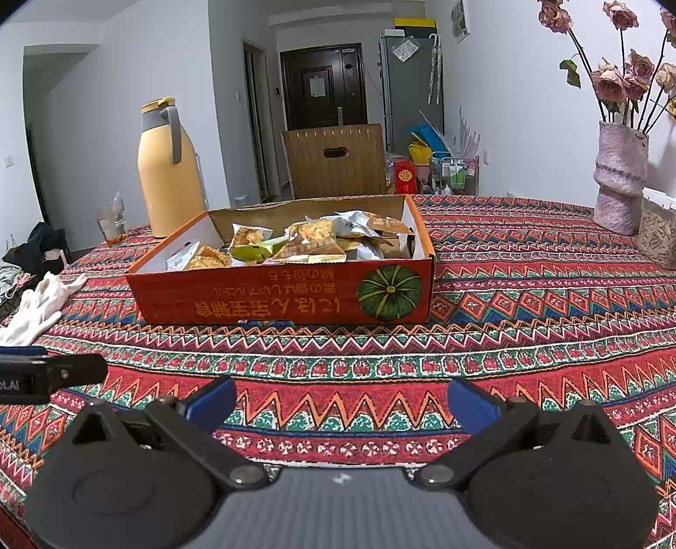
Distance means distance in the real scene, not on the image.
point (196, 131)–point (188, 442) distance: 120.8 inches
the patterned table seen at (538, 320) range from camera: 11.3 inches
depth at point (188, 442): 2.5 inches
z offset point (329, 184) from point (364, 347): 37.4 inches
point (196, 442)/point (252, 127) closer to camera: point (196, 442)
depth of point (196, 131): 99.5 inches
